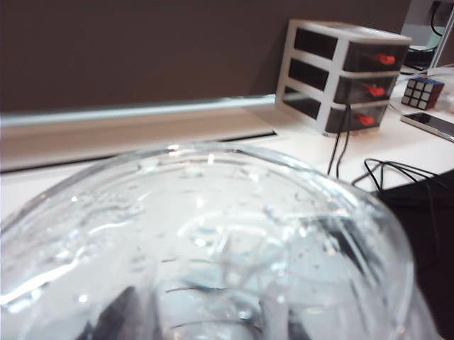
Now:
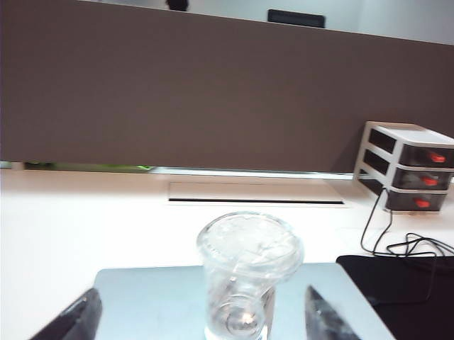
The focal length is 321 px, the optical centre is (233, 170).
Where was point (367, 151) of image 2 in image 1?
[292, 61]
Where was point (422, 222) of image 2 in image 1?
[368, 143]
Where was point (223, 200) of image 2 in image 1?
[105, 156]
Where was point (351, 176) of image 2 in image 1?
[272, 98]
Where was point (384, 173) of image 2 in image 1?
[322, 86]
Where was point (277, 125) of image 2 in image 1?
[171, 29]
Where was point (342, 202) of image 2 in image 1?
[275, 133]
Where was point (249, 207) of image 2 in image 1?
[152, 161]
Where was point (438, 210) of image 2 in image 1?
[378, 125]
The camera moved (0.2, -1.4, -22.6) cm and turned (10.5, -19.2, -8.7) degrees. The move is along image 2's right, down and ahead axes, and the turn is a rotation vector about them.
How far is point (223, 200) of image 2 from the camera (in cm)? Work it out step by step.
In image 1: (105, 156)
Lens distortion: small
Without the rotation = (105, 156) rotated by (-10.5, 19.2, 8.7) degrees = (217, 204)
Shift in x = 217 - 223 = -6 px, too small to triangulate
Estimated depth ≈ 64.8 cm
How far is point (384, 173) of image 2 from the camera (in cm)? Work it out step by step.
In image 1: (322, 86)
Lens distortion: small
Without the rotation = (322, 86) rotated by (-10.5, 19.2, 8.7) degrees = (460, 163)
Shift in x = 460 - 384 = 76 px
Pixels from centre = 460 - 233 = 227 px
Depth = (focal length * move right - pixels from centre * move ahead) / shift = (321 * 0.2 - 227 * (-22.6)) / 76 = (64.2 - (-5130.2)) / 76 = 5194.4 / 76 = 68.3 cm
